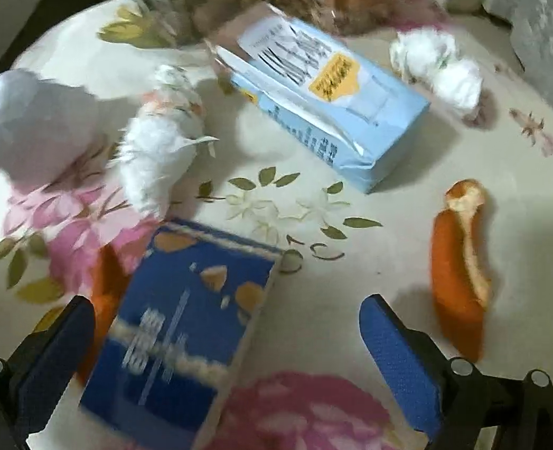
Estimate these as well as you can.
**Question:** What is the depth value of the surface at (235, 401) (centimeters)? Number only.
**Answer:** 12.8

**Question:** Camera-wise, the surface at (477, 107) or the surface at (210, 89), which is closer?
**Answer:** surface at (477, 107)

**Question:** Determine whether the surface at (370, 108) or the surface at (401, 345) is closer to the camera.
**Answer:** surface at (401, 345)

**Question:** Any idea how far the surface at (235, 401) is from the surface at (210, 89) (centimeters)? Number only.
**Answer:** 17.9

